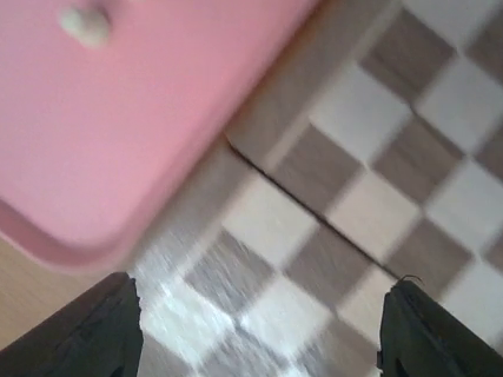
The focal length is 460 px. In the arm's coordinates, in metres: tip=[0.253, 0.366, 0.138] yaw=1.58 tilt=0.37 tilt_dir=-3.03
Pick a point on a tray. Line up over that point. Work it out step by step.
Tray: pixel (119, 118)
Where the gripper would land: (275, 202)
Gap right in the image ≈ -0.074 m
Gap up in the image ≈ 0.034 m
Image right, in the arm's axes = (cos(yaw), sin(yaw)) = (cos(1.58), sin(1.58)) = (-0.009, 1.000)
Image up, in the arm's axes = (-sin(yaw), cos(yaw)) = (-1.000, -0.009)
Move = gap right × image right + gap up × image up = -0.074 × (-0.009, 1.000) + 0.034 × (-1.000, -0.009) = (-0.033, -0.074) m
Target = tip + move = (0.253, 0.366) + (-0.033, -0.074) = (0.220, 0.292) m
Length of the move = √((-0.033)² + (-0.074)²) = 0.081 m
Already lined up (within 0.02 m)? 0.081 ≥ 0.02, so no
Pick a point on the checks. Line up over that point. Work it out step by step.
Checks: pixel (447, 94)
Where the gripper would land: (275, 202)
Gap right in the image ≈ 0.070 m
Gap up in the image ≈ 0.046 m
Image right, in the arm's axes = (cos(yaw), sin(yaw)) = (cos(1.58), sin(1.58)) = (-0.009, 1.000)
Image up, in the arm's axes = (-sin(yaw), cos(yaw)) = (-1.000, -0.009)
Move = gap right × image right + gap up × image up = 0.070 × (-0.009, 1.000) + 0.046 × (-1.000, -0.009) = (-0.047, 0.070) m
Target = tip + move = (0.253, 0.366) + (-0.047, 0.070) = (0.206, 0.436) m
Length of the move = √((-0.047)² + 0.070²) = 0.084 m
Already lined up (within 0.02 m)? 0.084 ≥ 0.02, so no
